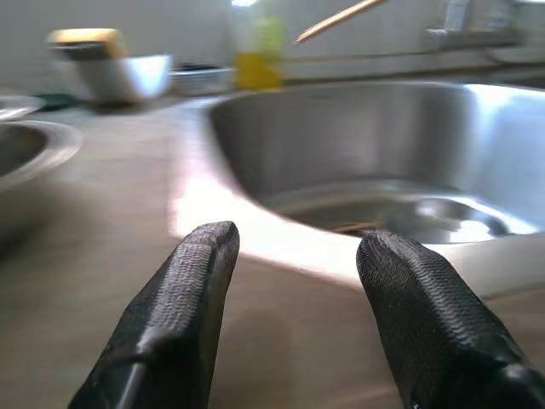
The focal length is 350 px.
How far is the spot at pixel (101, 195) away from the spot at pixel (204, 289)? (Unit: centimeters) Round it.
Answer: 15 centimetres
Is the spot at pixel (12, 182) further away from the camera than the spot at pixel (398, 258)? Yes or no?
Answer: Yes
Depth check: which is nearer the camera, the spot at pixel (101, 195) or the spot at pixel (393, 208)?
Answer: The spot at pixel (101, 195)
Identify whichever of the spot at pixel (312, 237) and the spot at pixel (204, 289) lies farther from the camera.
Answer: The spot at pixel (312, 237)
Give me the range from the camera to the spot at pixel (163, 181). (Unit: centimeters) Round it.
Answer: 21 centimetres
